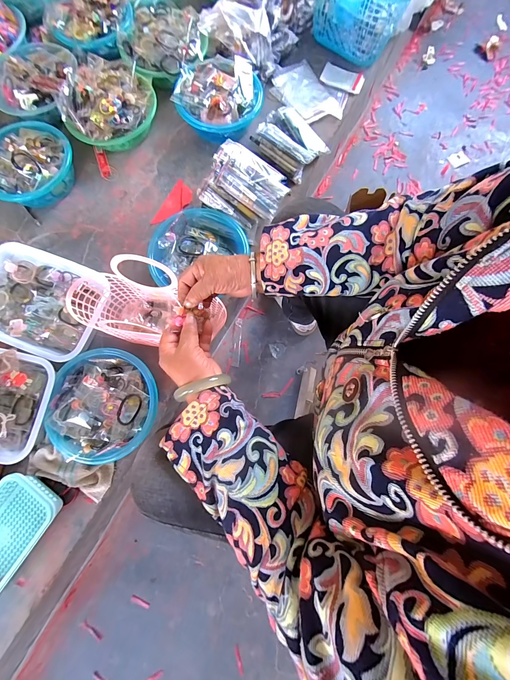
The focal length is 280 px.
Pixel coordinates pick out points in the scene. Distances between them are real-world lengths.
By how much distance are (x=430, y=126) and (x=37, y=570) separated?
1734 millimetres

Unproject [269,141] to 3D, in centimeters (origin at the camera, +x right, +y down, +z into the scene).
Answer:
(3.7, -51.5, 72.6)

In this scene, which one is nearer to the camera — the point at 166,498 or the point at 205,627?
the point at 166,498

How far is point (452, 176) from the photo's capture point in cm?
100.8

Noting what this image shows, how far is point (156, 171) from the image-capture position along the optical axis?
0.768 metres

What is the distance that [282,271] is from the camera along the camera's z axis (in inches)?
14.31

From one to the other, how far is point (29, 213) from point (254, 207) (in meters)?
0.591

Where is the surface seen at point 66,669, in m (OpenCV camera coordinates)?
(-0.449, 0.782, 0.674)

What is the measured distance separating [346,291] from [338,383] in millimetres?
161

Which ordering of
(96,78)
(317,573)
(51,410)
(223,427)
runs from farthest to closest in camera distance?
1. (96,78)
2. (51,410)
3. (223,427)
4. (317,573)

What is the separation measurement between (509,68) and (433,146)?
1.699 feet

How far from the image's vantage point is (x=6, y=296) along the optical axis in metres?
0.625

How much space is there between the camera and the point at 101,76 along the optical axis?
2.280 feet

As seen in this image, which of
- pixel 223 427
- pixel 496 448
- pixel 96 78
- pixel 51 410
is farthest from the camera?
pixel 96 78

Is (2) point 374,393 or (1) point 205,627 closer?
(2) point 374,393

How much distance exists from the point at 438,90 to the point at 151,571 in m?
1.875

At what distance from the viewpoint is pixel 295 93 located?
82.1 centimetres

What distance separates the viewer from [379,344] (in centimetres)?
25.1

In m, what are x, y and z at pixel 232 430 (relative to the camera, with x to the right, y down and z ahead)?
(-0.026, 0.101, 0.318)

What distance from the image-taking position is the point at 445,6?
1.182 m

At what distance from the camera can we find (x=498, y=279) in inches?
5.49

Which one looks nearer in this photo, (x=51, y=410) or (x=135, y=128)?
(x=51, y=410)

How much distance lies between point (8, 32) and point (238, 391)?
47.56 inches
